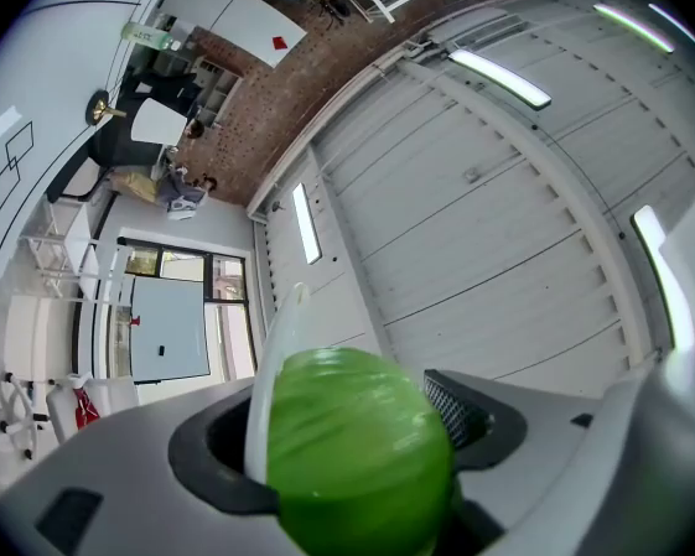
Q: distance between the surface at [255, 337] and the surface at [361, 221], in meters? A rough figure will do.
About 2.54m.

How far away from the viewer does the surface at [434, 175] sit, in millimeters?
About 1610mm.

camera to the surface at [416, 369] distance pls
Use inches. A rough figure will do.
About 60in.

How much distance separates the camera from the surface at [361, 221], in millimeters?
About 2115mm.

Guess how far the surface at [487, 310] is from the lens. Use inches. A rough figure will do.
About 49in.

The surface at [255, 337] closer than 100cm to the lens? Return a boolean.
False

